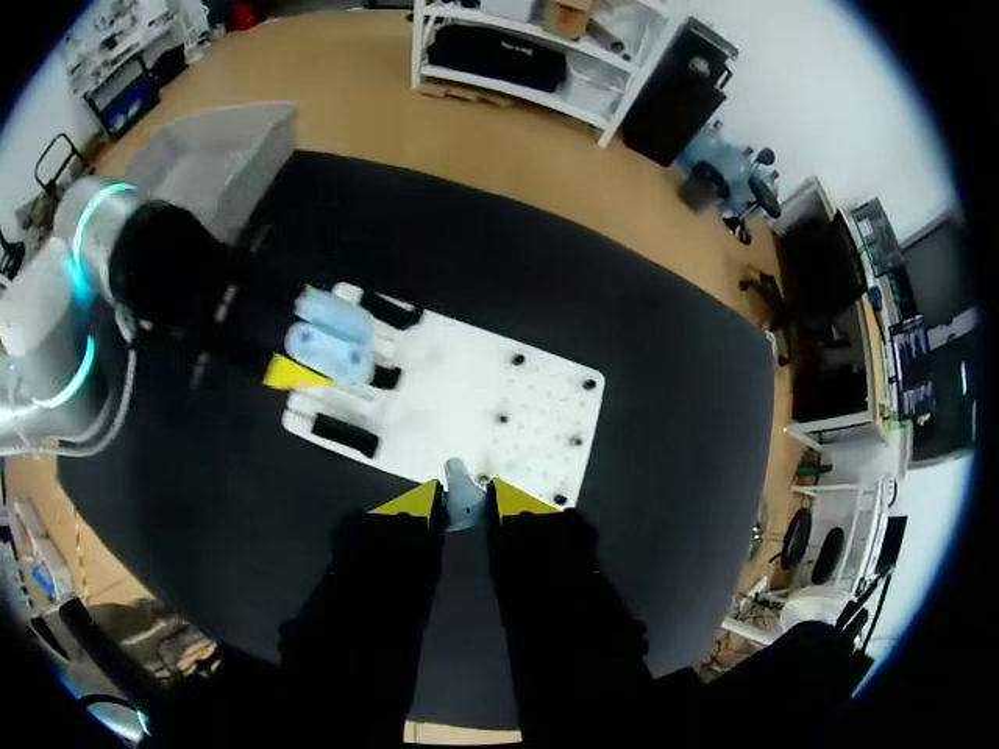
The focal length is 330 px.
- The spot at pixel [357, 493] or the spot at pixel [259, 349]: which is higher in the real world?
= spot at pixel [259, 349]
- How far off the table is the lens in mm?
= 313
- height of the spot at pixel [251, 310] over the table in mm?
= 129
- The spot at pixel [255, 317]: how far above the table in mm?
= 130
